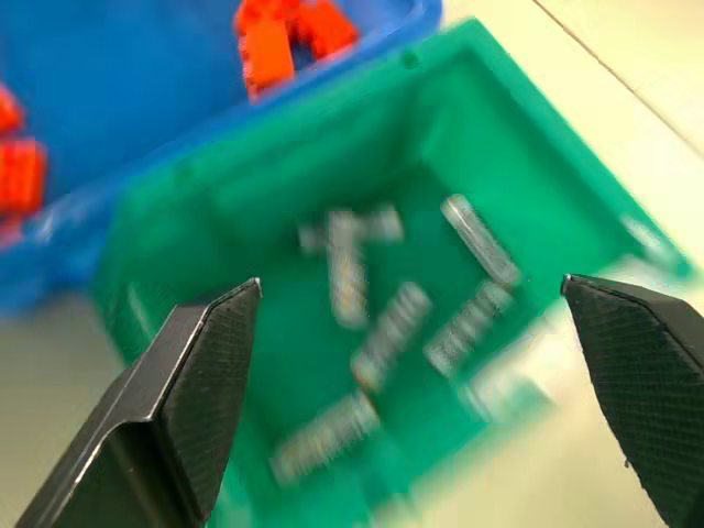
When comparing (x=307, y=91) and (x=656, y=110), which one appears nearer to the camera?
(x=307, y=91)

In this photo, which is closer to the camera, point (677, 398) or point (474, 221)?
point (677, 398)

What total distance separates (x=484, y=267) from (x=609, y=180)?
0.237 ft

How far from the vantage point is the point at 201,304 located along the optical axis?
78mm

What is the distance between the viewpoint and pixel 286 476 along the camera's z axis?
0.170 metres

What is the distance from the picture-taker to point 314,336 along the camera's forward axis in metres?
0.196

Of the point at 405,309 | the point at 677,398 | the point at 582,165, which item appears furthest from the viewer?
the point at 405,309

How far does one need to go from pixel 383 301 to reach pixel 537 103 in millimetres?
102

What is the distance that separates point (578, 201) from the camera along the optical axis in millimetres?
152

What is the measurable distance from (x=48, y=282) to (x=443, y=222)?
0.172m

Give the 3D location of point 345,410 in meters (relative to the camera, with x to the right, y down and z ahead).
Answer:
(0.000, 0.062, 0.183)

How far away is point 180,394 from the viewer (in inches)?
2.38

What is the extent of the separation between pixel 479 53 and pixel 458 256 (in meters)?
0.090

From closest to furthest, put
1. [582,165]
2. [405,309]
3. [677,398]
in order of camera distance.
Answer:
[677,398] < [582,165] < [405,309]

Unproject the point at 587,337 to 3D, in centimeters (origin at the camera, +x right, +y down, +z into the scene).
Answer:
(5.1, 1.6, 9.2)

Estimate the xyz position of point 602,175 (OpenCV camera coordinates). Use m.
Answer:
(0.086, -0.030, 0.145)

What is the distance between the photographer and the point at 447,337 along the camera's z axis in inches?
7.67

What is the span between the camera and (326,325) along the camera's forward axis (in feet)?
0.649

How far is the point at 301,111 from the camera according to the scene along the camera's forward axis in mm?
150

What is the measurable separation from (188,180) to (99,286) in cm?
5.0

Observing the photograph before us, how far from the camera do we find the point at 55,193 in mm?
218

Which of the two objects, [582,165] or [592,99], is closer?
[582,165]

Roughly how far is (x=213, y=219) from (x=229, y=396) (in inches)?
3.81
